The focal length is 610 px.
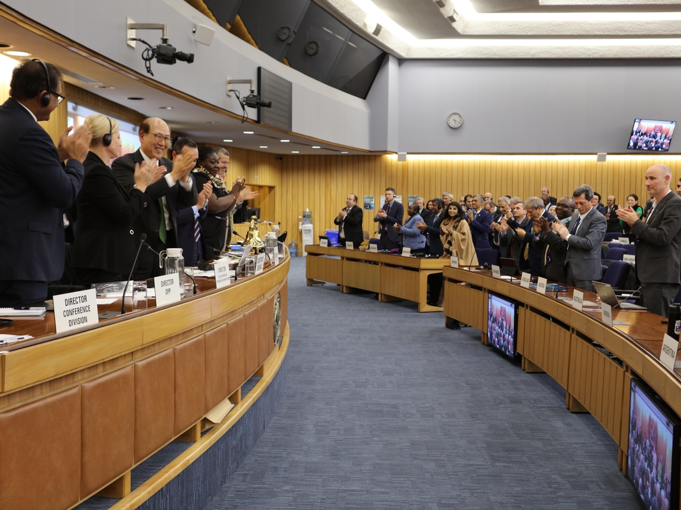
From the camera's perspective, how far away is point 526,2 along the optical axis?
37.0ft

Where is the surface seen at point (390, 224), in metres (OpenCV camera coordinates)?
(0.81, -0.50, 9.73)

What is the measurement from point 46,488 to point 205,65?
22.8 ft

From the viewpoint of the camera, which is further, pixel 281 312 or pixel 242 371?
pixel 281 312

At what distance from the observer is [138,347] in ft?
6.50

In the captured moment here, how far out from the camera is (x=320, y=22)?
36.6 feet

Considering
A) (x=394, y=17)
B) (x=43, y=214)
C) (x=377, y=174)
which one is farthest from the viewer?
(x=377, y=174)

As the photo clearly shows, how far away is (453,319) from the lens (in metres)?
6.88

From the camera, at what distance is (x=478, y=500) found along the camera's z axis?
2.73 meters

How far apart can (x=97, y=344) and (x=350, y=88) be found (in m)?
12.3

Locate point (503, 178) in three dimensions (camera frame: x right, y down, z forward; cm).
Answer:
(383, -179, 1422)

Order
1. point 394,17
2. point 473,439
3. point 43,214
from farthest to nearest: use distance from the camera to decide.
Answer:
point 394,17 → point 473,439 → point 43,214

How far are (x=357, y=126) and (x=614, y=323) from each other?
1081 cm

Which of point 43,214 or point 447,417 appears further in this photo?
point 447,417

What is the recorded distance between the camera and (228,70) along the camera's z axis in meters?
8.48

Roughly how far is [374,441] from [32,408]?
224cm

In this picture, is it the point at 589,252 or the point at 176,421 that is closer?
the point at 176,421

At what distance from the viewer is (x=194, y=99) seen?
24.6 feet

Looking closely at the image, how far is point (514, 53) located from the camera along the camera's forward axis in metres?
13.3

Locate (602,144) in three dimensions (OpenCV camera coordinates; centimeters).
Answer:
(584, -247, 1344)

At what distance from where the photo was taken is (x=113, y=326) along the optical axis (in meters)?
1.84

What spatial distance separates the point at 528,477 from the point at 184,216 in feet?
7.73

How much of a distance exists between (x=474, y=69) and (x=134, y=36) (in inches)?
372
